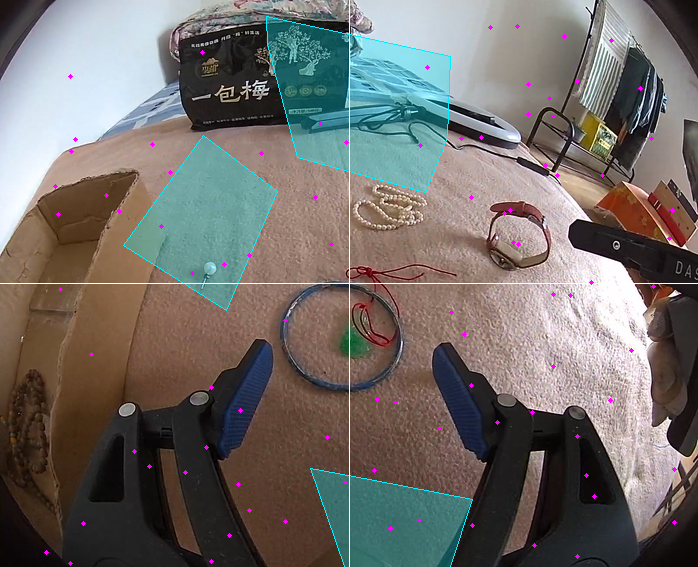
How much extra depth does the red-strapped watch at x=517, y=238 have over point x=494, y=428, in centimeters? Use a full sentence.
From the viewpoint, the red-strapped watch at x=517, y=238 is farther than point x=494, y=428 by approximately 17.2 centimeters.
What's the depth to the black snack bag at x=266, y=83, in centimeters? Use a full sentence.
The black snack bag at x=266, y=83 sits 27.9 centimeters from the camera.
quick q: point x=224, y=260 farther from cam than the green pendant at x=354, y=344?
Yes
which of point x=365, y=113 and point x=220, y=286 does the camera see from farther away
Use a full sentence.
Comparing point x=365, y=113 with point x=220, y=286, the object at greater depth is point x=365, y=113.
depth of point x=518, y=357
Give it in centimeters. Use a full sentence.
Looking through the camera, point x=518, y=357 is about 15.2 centimeters away.
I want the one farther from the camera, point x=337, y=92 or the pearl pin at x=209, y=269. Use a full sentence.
From the camera's viewpoint, the farther of point x=337, y=92 and the pearl pin at x=209, y=269 is point x=337, y=92.
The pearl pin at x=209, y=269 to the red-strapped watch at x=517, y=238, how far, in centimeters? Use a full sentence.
The actual distance between the pearl pin at x=209, y=269 and the red-strapped watch at x=517, y=238 is close to 27.5 centimeters.
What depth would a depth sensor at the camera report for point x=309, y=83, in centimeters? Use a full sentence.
Seen from the camera, point x=309, y=83 lies at a depth of 28.9 centimeters.
